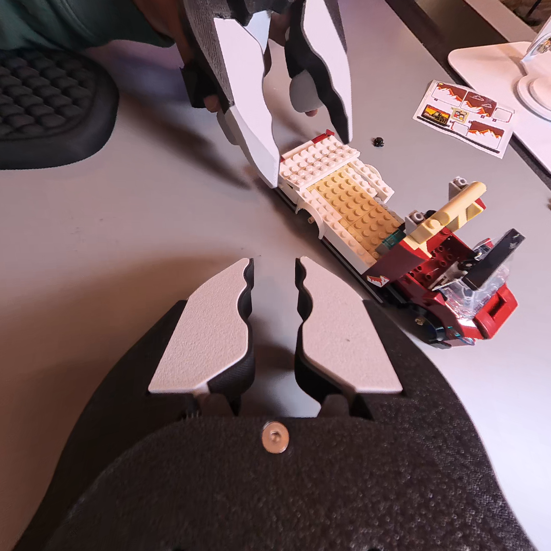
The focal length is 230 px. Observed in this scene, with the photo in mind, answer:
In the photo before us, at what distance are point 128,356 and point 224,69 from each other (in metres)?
0.156

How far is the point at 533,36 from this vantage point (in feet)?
1.089

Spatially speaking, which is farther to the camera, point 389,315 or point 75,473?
point 389,315

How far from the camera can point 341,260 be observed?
174 mm

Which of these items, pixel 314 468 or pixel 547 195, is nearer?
pixel 314 468

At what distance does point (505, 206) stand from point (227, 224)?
0.252m

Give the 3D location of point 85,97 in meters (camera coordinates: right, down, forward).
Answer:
(-0.159, -0.149, 0.194)

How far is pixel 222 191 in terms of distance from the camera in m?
0.193

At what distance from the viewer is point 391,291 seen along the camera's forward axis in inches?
6.15

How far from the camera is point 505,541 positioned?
0.130 ft

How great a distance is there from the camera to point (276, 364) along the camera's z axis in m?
0.148

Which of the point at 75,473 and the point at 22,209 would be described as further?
the point at 22,209

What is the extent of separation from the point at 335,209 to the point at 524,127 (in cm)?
26.1

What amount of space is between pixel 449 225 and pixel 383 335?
0.097 m

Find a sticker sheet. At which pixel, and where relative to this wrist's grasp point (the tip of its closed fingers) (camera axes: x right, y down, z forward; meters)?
(465, 118), offset (0.206, -0.162, 0.106)

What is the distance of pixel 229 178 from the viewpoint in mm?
199

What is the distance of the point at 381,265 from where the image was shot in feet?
0.467

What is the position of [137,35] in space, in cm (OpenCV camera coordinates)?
(-12.1, -20.9, 20.2)
